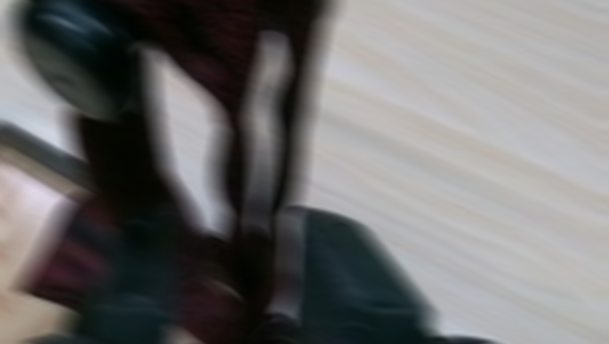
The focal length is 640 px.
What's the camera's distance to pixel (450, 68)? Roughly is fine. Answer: 312 mm
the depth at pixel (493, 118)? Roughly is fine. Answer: 301 mm
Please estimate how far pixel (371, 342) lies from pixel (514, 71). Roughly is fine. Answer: 264 mm
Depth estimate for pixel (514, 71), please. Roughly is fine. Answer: 317 mm
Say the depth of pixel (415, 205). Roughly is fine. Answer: 271 mm
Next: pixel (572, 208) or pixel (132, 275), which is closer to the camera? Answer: pixel (132, 275)
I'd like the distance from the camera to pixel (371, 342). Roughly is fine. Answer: 76 mm
